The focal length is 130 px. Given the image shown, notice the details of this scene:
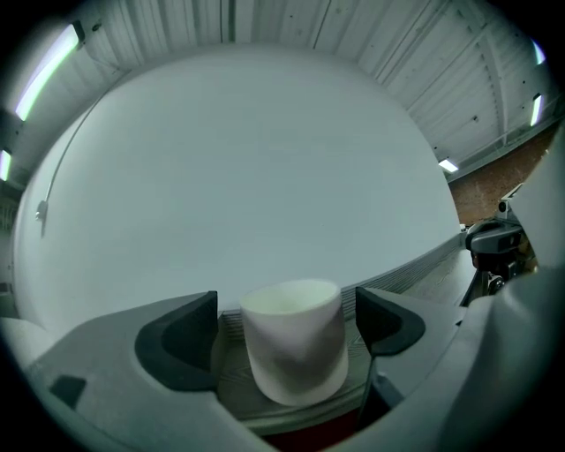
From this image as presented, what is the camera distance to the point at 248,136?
0.270 m

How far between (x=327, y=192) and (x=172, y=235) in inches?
14.45

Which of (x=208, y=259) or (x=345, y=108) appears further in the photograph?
(x=345, y=108)

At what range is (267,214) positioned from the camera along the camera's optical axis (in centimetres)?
28.0

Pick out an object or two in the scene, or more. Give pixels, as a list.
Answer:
- white cup (296,345)

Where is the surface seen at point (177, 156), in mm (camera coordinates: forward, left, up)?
(243, 253, 163)

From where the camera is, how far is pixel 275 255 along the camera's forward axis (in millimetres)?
284

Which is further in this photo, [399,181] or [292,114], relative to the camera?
[399,181]

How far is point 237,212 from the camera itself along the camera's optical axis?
0.885 feet

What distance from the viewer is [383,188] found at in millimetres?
332

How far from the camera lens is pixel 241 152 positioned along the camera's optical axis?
269 mm

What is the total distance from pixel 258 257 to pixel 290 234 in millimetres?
84

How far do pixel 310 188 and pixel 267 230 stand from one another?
135 millimetres

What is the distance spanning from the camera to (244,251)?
27.3 cm

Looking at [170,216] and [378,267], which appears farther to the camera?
[378,267]

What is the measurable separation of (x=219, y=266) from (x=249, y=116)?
0.362 m

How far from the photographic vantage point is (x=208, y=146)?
0.256m

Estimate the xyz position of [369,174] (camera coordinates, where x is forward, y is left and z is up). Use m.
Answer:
(0.323, -0.234, 0.144)
